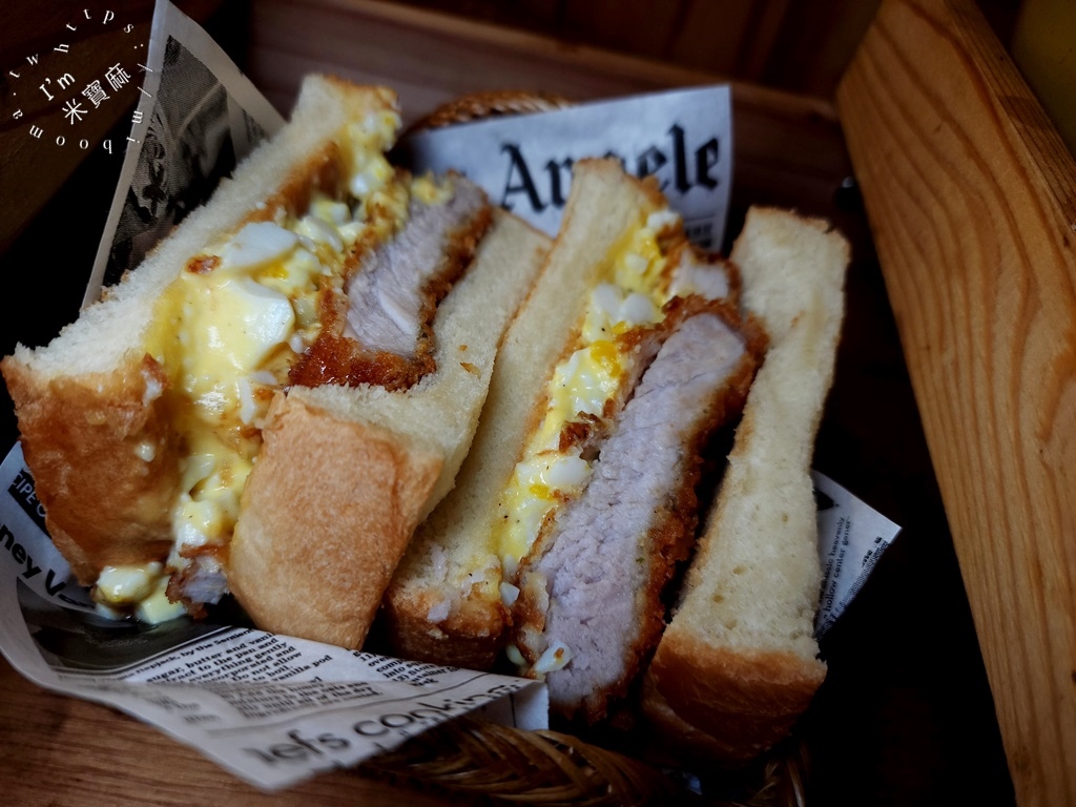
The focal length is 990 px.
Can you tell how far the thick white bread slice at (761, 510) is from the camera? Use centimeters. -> 19.6 centimeters.
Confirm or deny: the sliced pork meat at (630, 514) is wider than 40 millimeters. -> Nope.
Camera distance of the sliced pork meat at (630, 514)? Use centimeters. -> 19.6 centimeters.
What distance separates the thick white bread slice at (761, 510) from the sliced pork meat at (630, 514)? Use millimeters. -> 26 millimeters.
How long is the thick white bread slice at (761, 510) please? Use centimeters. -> 10.5 centimeters.
